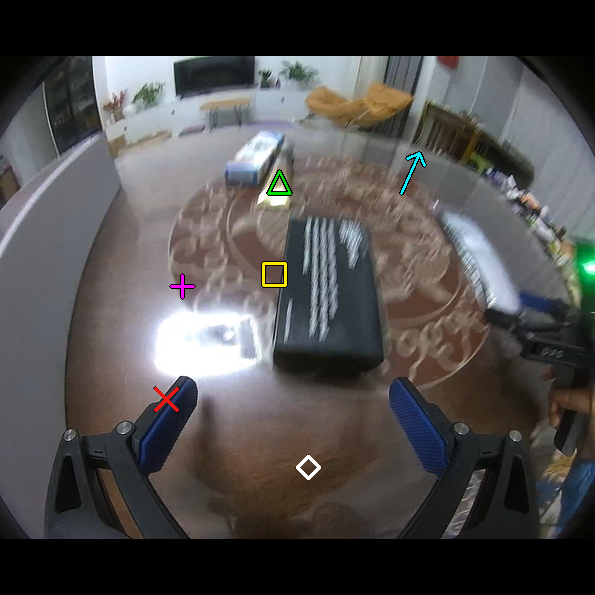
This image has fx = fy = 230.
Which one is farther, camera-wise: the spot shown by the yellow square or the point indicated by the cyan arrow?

The point indicated by the cyan arrow

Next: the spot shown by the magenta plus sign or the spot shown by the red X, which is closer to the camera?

The spot shown by the red X

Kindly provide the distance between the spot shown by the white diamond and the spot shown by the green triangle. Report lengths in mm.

240 mm

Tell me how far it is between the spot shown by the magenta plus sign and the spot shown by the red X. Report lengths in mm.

91 mm

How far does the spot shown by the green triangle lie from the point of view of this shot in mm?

207 mm

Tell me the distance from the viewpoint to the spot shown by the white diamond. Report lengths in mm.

102 mm

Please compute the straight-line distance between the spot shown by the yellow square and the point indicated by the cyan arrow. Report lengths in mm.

514 mm

